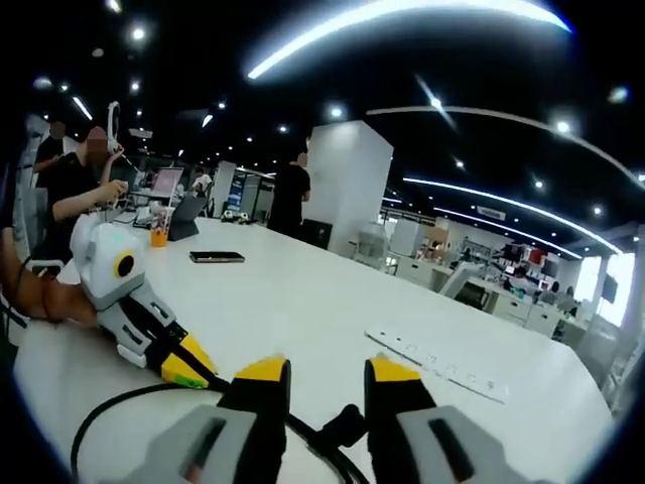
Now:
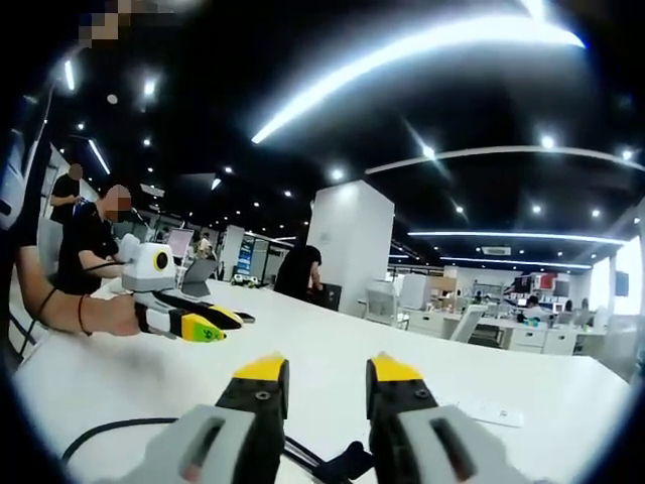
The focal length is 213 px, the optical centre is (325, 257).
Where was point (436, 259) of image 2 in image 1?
[430, 209]
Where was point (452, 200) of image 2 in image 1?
[453, 154]
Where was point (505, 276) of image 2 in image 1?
[496, 240]
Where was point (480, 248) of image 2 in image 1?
[475, 206]
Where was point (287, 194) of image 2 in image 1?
[282, 129]
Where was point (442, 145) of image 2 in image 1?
[451, 99]
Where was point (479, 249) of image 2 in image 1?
[474, 207]
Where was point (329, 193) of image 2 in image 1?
[325, 130]
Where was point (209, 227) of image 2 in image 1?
[200, 164]
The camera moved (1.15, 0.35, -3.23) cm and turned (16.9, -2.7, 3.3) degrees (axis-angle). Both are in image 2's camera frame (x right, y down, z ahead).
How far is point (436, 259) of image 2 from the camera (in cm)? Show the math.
Match in image 1: (430, 209)
Lens distortion: too large to triangulate
Depth by eye ≈ 523.3 cm
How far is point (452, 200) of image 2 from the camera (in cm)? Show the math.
Match in image 1: (453, 154)
Lens distortion: too large to triangulate
Depth by eye ≈ 327.5 cm
